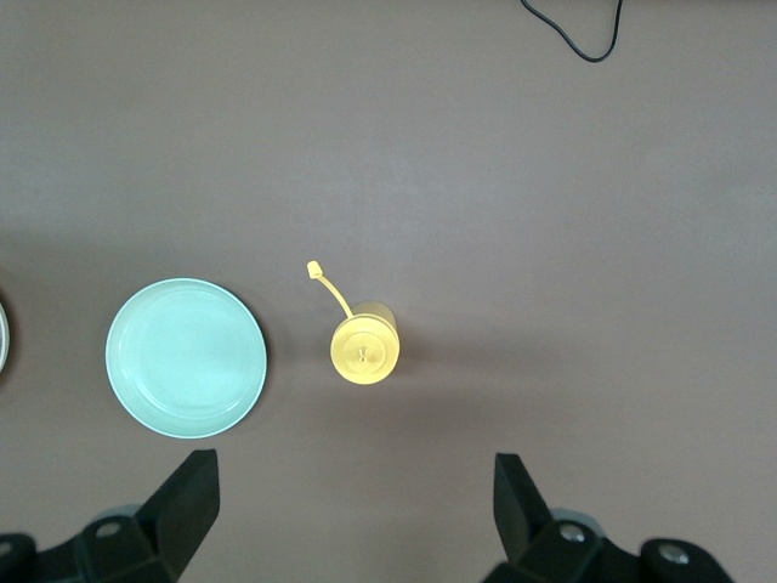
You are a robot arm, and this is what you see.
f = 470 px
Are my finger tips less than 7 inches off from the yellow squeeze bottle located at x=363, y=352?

no

